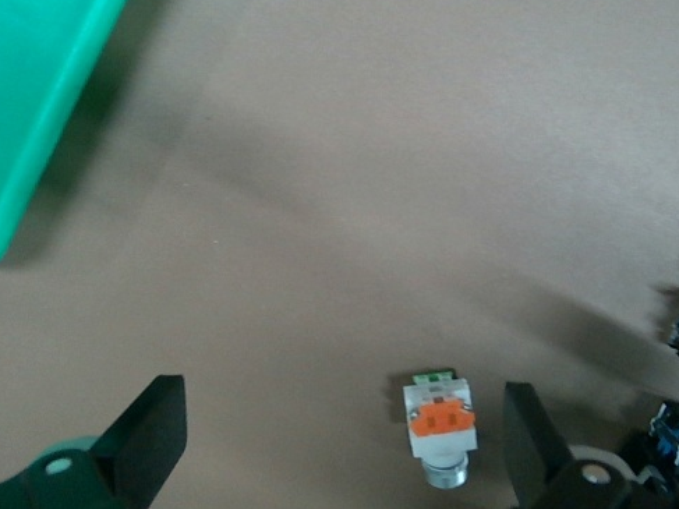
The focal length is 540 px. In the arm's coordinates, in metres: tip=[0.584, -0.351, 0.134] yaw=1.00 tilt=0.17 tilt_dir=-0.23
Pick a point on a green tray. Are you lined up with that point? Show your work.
Green tray: at (28, 48)
Where the gripper would land: (346, 260)
Offset right in the image ≈ -0.149 m
Offset up in the image ≈ 0.116 m
Image right, in the arm's axes = (cos(yaw), sin(yaw)) = (cos(1.00), sin(1.00)) = (0.540, 0.841)
Image up, in the arm's axes = (-sin(yaw), cos(yaw)) = (-0.841, 0.540)
Move = offset right · image right + offset up · image up = -0.149 · (0.540, 0.841) + 0.116 · (-0.841, 0.540) = (-0.178, -0.063) m
Target = tip + move = (0.584, -0.351) + (-0.178, -0.063) = (0.406, -0.414) m
Distance to move = √((-0.178)² + (-0.063)²) = 0.189 m
Lined up (within 0.02 m)? 0.189 ≥ 0.02, so no
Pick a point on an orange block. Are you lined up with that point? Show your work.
Orange block: at (442, 423)
Where the gripper would land: (346, 260)
Offset right in the image ≈ 0.050 m
Offset up in the image ≈ -0.089 m
Image right, in the arm's axes = (cos(yaw), sin(yaw)) = (cos(1.00), sin(1.00)) = (0.540, 0.841)
Image up, in the arm's axes = (-sin(yaw), cos(yaw)) = (-0.841, 0.540)
Move = offset right · image right + offset up · image up = 0.050 · (0.540, 0.841) + (-0.089) · (-0.841, 0.540) = (0.102, -0.006) m
Target = tip + move = (0.584, -0.351) + (0.102, -0.006) = (0.686, -0.357) m
Distance to move = √(0.102² + (-0.006)²) = 0.102 m
Lined up (within 0.02 m)? 0.102 ≥ 0.02, so no
